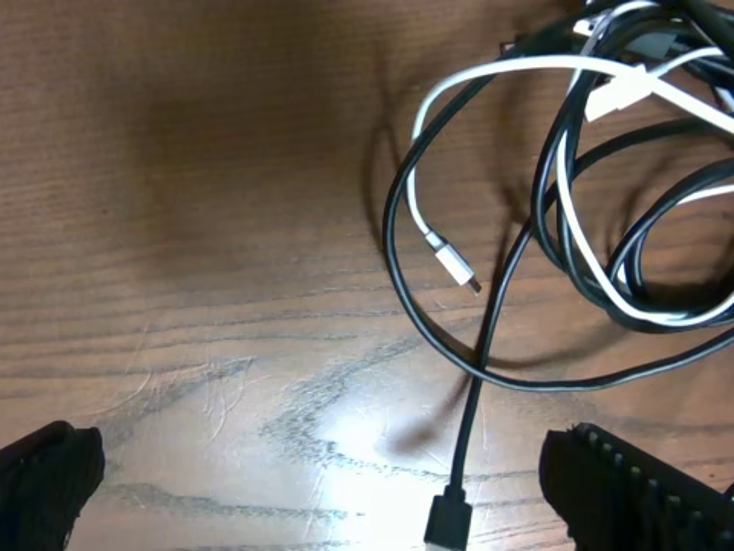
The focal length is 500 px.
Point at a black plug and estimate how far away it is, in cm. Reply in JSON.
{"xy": [448, 525], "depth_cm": 19.9}
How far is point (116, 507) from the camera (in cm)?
21.0
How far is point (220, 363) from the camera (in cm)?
20.8
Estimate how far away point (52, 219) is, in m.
0.198
